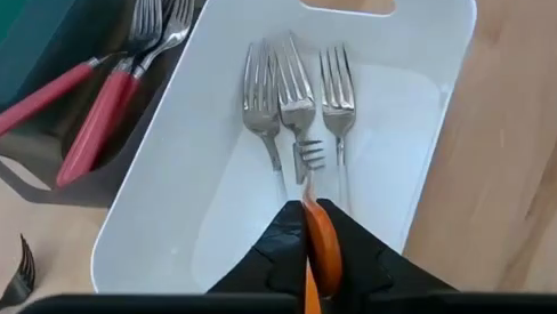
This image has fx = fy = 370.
- Give me the depth of the point at x=305, y=71. Use cm.
= 24.9
- Let me check the distance from the point at x=445, y=122 to the dark bin at pixel x=17, y=158. Use cm.
= 29.8
- which one closer to camera, the dark bin at pixel x=17, y=158 or the orange-handled fork at pixel x=317, y=246?
= orange-handled fork
- I'm checking: the white bin at pixel x=434, y=83 further than 40 cm from the camera?
= No
- Find the depth of the point at x=451, y=204. Use cm.
= 21.7
- Tell me how far into the scene the point at x=94, y=214 sits, measured from the camera. Use cm.
= 29.6
